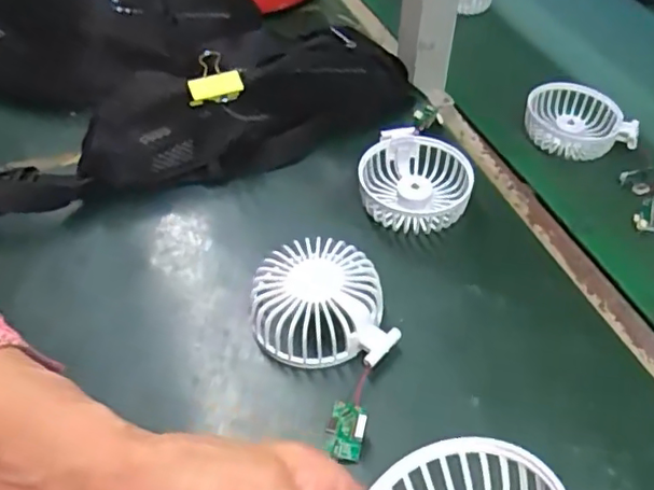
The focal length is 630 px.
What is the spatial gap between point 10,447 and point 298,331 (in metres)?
0.170

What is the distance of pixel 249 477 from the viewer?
0.242 m

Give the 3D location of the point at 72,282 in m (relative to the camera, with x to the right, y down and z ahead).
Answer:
(-0.187, 0.026, 0.507)

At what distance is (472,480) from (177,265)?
300mm

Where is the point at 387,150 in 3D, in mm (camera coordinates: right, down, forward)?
(50, -78, 511)

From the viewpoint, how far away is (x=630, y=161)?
0.538 meters

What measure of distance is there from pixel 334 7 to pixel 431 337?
459 millimetres

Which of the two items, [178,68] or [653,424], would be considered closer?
[653,424]

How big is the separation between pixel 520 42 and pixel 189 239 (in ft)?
1.440

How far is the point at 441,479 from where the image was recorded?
0.945ft

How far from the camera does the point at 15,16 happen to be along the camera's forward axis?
24.76 inches

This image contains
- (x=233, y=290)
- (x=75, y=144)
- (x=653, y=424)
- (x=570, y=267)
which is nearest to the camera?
(x=653, y=424)

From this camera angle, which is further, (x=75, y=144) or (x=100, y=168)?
(x=75, y=144)

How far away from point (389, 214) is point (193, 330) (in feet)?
0.562

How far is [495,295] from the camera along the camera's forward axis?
446 millimetres

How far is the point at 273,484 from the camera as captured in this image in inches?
9.51

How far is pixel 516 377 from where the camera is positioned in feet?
1.323

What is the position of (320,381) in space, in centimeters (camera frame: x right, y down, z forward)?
(-0.3, 8.6, 41.7)

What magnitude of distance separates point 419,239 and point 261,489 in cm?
27.3

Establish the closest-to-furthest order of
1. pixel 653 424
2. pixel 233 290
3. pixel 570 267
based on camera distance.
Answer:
pixel 653 424, pixel 570 267, pixel 233 290

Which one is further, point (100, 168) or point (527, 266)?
point (100, 168)

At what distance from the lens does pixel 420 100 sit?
0.572 m

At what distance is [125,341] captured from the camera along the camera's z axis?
0.503 metres
